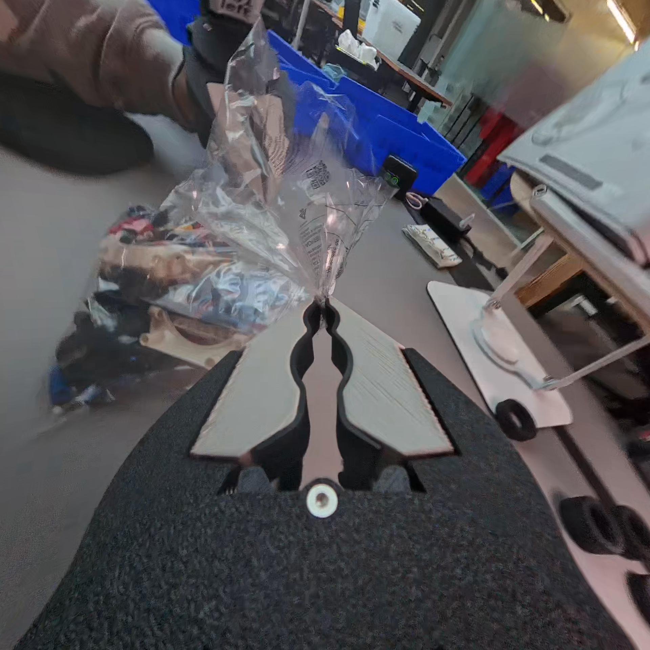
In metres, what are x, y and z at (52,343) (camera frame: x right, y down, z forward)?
(-0.167, 0.011, 0.167)

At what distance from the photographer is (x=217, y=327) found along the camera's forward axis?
0.525 feet

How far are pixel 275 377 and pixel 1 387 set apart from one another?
169mm

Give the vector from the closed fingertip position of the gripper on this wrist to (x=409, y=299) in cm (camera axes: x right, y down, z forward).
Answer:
(11.5, -2.0, 21.8)

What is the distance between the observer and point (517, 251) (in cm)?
340.1

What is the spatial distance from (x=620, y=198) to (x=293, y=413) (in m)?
0.348

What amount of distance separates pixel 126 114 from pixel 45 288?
258 mm

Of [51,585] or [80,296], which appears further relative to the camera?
[80,296]

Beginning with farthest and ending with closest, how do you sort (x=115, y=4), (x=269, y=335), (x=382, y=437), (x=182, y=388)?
1. (x=115, y=4)
2. (x=182, y=388)
3. (x=269, y=335)
4. (x=382, y=437)

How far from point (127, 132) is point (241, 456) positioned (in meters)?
0.391

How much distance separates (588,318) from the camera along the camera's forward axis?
120.19 inches

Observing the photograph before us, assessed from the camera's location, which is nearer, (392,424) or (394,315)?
(392,424)

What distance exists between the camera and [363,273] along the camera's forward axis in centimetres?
36.1

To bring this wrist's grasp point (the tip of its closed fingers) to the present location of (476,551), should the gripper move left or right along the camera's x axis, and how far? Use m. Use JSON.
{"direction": "right", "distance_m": 0.025}

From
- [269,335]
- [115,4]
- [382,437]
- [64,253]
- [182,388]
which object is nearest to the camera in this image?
[382,437]

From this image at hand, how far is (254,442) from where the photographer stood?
66 millimetres

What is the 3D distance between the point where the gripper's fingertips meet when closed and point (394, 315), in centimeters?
20.2

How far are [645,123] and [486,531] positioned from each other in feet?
1.355

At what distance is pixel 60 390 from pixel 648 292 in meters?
0.415

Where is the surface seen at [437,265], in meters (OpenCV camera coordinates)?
(0.191, -0.101, 0.462)

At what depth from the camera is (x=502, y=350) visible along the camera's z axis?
14.59 inches

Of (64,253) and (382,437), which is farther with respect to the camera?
(64,253)

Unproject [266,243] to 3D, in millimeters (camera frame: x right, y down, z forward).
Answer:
(-28, -39, 132)

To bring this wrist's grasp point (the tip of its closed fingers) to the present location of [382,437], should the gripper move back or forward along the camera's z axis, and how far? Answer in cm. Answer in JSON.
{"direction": "back", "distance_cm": 8.5}

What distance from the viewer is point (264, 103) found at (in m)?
0.134

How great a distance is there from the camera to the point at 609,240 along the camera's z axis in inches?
9.80

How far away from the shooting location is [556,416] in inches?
13.77
